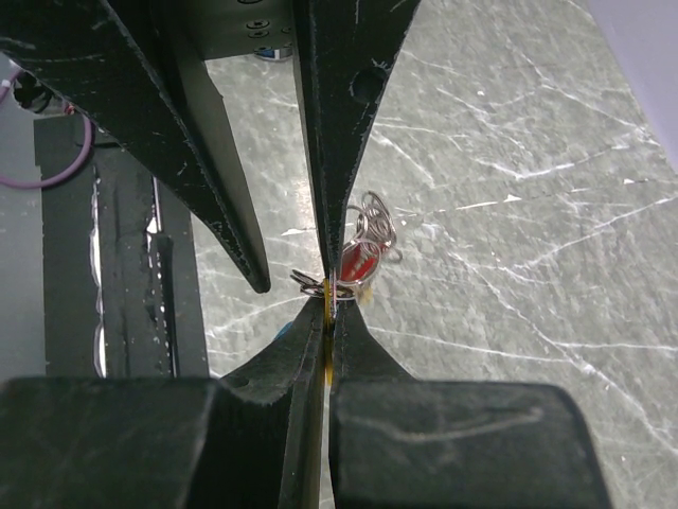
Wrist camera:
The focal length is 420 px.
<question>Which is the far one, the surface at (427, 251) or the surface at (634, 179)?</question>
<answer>the surface at (634, 179)</answer>
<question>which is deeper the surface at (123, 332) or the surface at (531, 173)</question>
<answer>the surface at (531, 173)</answer>
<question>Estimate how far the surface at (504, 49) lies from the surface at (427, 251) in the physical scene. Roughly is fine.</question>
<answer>39 centimeters</answer>
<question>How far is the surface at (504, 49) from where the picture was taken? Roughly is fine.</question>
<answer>67 centimeters</answer>
